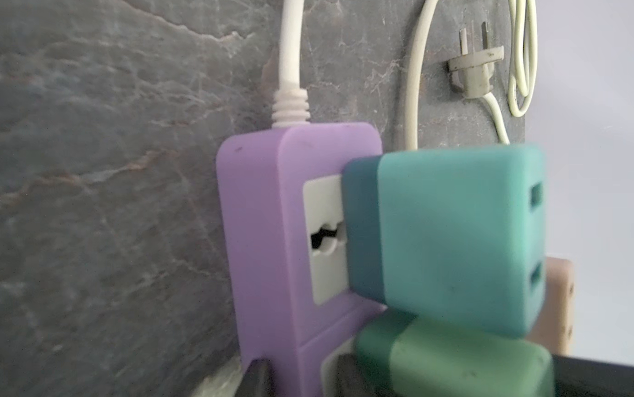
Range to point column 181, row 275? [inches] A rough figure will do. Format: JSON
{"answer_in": 4}
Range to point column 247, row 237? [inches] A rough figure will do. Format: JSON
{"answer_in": 4}
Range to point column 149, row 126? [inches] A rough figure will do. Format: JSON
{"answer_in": 3}
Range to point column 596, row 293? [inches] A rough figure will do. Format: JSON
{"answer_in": 17}
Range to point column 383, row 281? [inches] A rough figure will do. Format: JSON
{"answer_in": 3}
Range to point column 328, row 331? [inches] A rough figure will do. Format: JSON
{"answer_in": 4}
